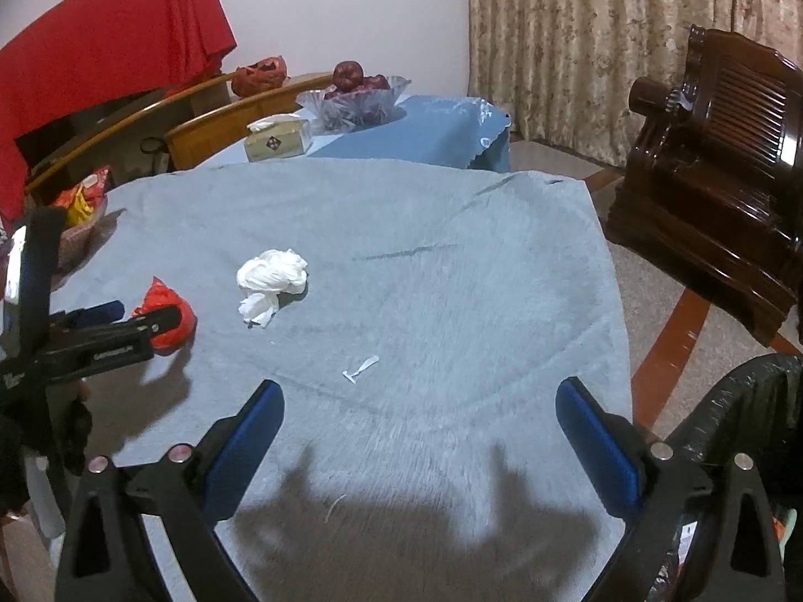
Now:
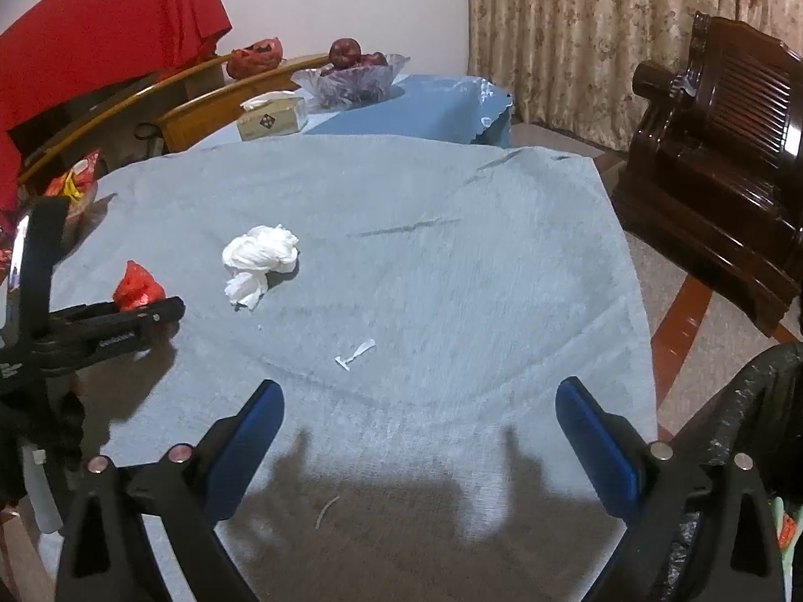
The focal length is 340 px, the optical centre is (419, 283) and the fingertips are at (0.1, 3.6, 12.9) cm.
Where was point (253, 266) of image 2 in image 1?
[266, 287]
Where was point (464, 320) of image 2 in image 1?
[460, 337]
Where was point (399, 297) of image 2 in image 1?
[402, 317]
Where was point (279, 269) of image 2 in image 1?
[290, 290]
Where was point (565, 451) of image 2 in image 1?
[549, 453]
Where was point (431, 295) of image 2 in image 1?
[431, 314]
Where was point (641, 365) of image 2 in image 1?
[618, 377]
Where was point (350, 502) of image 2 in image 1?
[356, 499]
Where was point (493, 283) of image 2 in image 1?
[486, 304]
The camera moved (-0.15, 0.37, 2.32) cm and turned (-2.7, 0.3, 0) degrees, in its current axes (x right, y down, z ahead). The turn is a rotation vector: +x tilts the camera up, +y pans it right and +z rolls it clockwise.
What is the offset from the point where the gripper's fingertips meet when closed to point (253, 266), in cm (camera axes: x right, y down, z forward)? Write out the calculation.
Same point in image 1: (266, 287)
Lens distortion: too large to triangulate
Depth by eye ≈ 21.9 cm
Right of the camera ≈ -11.7 cm
Down from the camera ≈ -1.2 cm
Offset = (right, down, depth) - fingertips = (-11.7, -1.2, 21.9) - (0.1, 3.6, 12.9) = (-11.8, -4.8, 9.0) cm
Would closing now pinch that exact spot? no
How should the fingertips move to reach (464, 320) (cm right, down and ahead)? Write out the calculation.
Same point in image 1: (460, 337)
Lens distortion: small
With the camera's turn undone = (460, 337) rotated by (2.7, -0.3, 0) degrees = (458, 321)
Shift in x = 458 - 464 = -6 px, too small to triangulate
Depth by eye ≈ 20.6 cm
Right of the camera = (x - centre x) · depth / focal length = (464 - 419) · 20.6 / 340 = 2.7 cm
Down from the camera = (y - centre y) · depth / focal length = (320 - 283) · 20.6 / 340 = 2.2 cm
Offset = (right, down, depth) - fingertips = (2.7, 2.2, 20.6) - (0.1, 3.6, 12.9) = (2.6, -1.4, 7.7) cm
Would closing now pinch that exact spot? no
